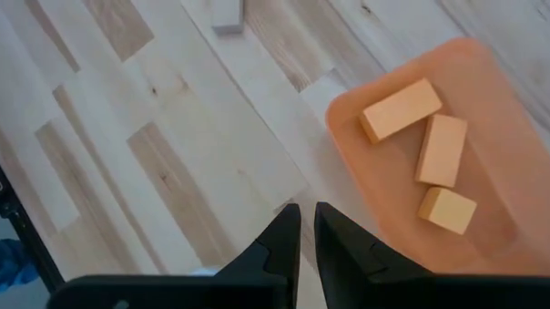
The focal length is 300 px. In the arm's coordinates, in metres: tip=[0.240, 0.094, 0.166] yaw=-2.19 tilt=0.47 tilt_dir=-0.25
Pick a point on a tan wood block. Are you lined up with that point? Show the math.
Tan wood block: at (446, 209)
Spot straight below the gripper: (324, 201)
Gap right in the image ~ 0.103 m
Gap up in the image ~ -0.005 m
Image right, in the arm's axes = (cos(yaw), sin(yaw)) = (cos(-2.19), sin(-2.19)) = (-0.580, -0.814)
Image up, in the arm's axes = (-sin(yaw), cos(yaw)) = (0.814, -0.580)
Move = gap right * image right + gap up * image up = 0.103 * (-0.580, -0.814) + (-0.005) * (0.814, -0.580) = (-0.064, -0.081) m
Target = tip + move = (0.240, 0.094) + (-0.064, -0.081) = (0.176, 0.013) m
Length of the move = sqrt((-0.064)**2 + (-0.081)**2) = 0.103 m
Lined up (within 0.02 m)? 0.103 >= 0.02, so no
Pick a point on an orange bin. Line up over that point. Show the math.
Orange bin: at (514, 241)
Spot straight below the gripper: (324, 201)
Gap right in the image ~ 0.168 m
Gap up in the image ~ -0.035 m
Image right, in the arm's axes = (cos(yaw), sin(yaw)) = (cos(-2.19), sin(-2.19)) = (-0.580, -0.814)
Image up, in the arm's axes = (-sin(yaw), cos(yaw)) = (0.814, -0.580)
Move = gap right * image right + gap up * image up = 0.168 * (-0.580, -0.814) + (-0.035) * (0.814, -0.580) = (-0.126, -0.116) m
Target = tip + move = (0.240, 0.094) + (-0.126, -0.116) = (0.114, -0.022) m
Length of the move = sqrt((-0.126)**2 + (-0.116)**2) = 0.171 m
Lined up to begin with (within 0.02 m)? 0.171 >= 0.02, so no
